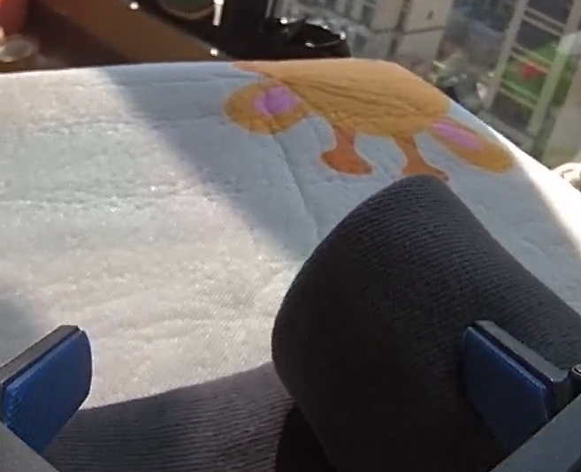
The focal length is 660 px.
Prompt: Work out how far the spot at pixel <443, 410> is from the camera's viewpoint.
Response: 13.2 cm

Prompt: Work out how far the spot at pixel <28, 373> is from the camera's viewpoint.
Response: 11.2 cm

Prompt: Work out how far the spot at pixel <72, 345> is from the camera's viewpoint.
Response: 13.1 cm

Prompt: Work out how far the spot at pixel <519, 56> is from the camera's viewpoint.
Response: 106.3 cm

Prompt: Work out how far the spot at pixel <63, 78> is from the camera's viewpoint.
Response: 36.5 cm

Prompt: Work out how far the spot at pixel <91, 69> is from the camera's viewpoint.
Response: 37.9 cm

